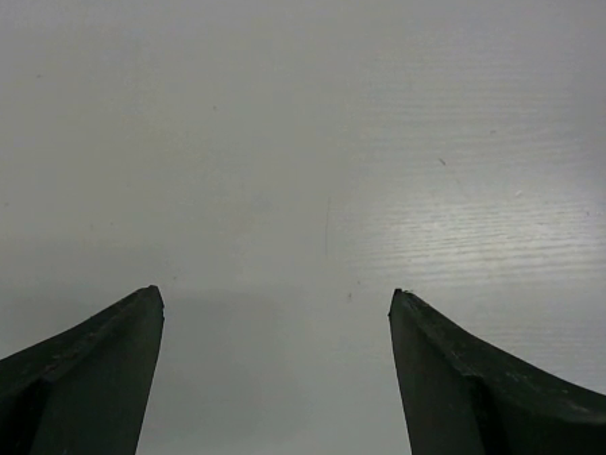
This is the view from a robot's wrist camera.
checking depth order, the spot at pixel (132, 451) or the spot at pixel (568, 223) nearer the camera?
spot at pixel (132, 451)
From the viewpoint of this shot, is the spot at pixel (483, 170) under 600 mm away?
yes
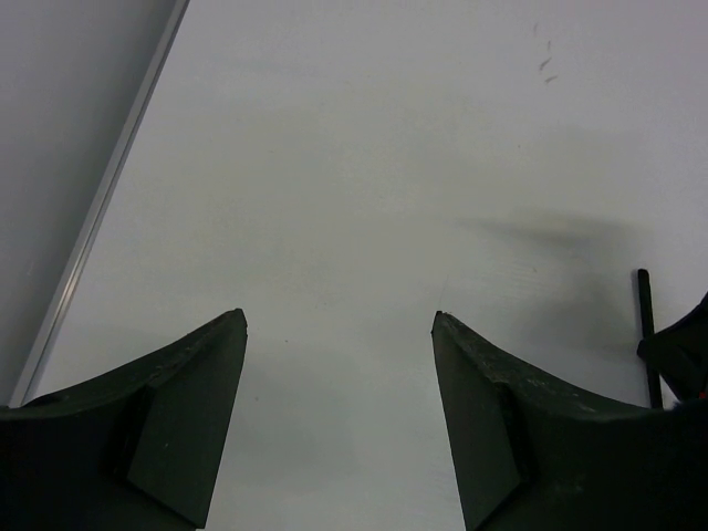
checking depth order, the spot at pixel (458, 505) or the spot at pixel (402, 197) nearer the camera?
spot at pixel (458, 505)
From the viewpoint of this shot, is the spot at pixel (144, 100) under 710 mm away?
yes
